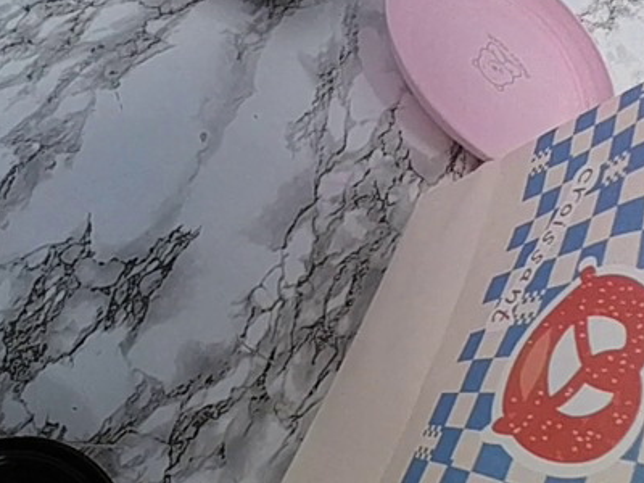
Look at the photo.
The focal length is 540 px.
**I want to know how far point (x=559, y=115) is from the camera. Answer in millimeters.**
382 mm.

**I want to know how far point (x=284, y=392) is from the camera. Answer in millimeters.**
270 mm.

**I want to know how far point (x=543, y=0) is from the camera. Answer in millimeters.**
401 mm.

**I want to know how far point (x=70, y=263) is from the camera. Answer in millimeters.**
255 mm.

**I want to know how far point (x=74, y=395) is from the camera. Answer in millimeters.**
238 mm.

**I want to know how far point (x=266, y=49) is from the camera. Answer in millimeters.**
326 mm.

